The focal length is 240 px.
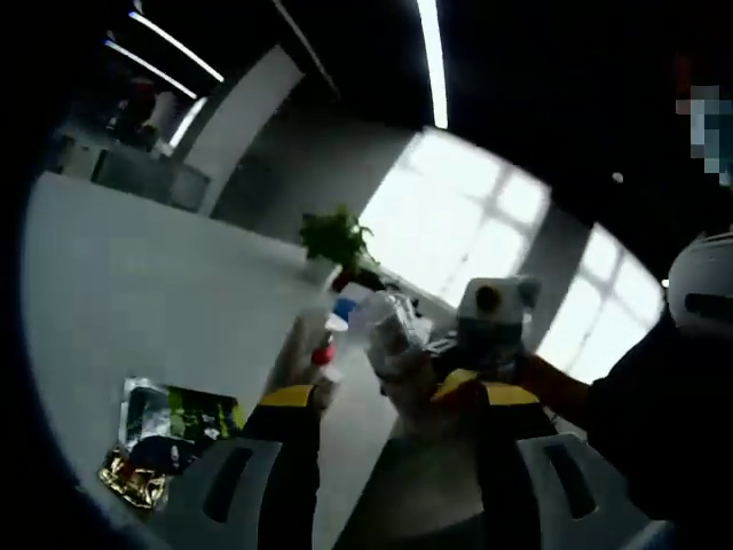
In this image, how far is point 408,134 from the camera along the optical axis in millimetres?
2371

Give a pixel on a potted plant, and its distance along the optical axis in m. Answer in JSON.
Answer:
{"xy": [339, 237], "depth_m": 1.045}

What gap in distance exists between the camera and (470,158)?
227.6 centimetres

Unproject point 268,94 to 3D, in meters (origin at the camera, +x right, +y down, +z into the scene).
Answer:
(-1.342, -2.075, 1.831)

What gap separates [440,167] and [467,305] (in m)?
2.448

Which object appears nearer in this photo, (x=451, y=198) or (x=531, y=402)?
(x=531, y=402)

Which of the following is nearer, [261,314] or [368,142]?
[261,314]

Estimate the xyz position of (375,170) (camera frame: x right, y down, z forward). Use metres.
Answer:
(-0.159, -1.198, 2.405)

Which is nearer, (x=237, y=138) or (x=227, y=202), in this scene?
(x=237, y=138)

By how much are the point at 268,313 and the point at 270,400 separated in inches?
19.96

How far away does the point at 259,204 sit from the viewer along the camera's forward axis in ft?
8.331

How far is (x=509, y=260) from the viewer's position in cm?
219.0

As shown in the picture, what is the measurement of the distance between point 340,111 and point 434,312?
262.8cm

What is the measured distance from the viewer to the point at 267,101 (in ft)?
6.225

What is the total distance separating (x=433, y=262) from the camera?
7.597 feet

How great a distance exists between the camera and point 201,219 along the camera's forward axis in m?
0.834

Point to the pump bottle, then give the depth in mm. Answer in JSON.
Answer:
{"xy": [395, 345], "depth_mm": 139}

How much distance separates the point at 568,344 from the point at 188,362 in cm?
280.1

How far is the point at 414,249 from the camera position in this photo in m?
2.348
